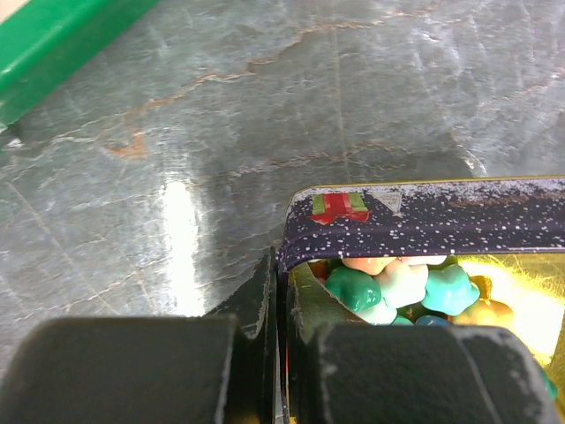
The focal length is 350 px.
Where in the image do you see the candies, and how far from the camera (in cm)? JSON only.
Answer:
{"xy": [397, 284], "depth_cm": 14.8}

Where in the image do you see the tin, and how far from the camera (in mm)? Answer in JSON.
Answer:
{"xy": [424, 222], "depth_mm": 106}

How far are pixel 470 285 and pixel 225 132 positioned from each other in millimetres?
142

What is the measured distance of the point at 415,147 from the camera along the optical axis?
0.188m

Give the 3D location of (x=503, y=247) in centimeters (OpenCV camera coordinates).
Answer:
(5.9, 0.9, 9.4)

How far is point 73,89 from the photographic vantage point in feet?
0.511

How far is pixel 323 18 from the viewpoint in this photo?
0.549 feet

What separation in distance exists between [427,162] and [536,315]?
0.324 feet

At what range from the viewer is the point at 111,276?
0.574ft

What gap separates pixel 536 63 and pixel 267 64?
0.491 ft

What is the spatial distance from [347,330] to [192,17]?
0.168 meters

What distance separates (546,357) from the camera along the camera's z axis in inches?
7.09

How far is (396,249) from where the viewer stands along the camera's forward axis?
9.5cm

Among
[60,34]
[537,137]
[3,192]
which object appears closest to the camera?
[60,34]

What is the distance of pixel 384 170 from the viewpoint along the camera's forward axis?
18.7 centimetres

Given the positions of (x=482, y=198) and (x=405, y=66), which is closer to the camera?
(x=482, y=198)

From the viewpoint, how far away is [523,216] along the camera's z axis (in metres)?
0.105

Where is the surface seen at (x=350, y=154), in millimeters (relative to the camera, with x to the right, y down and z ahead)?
(33, -31, 183)
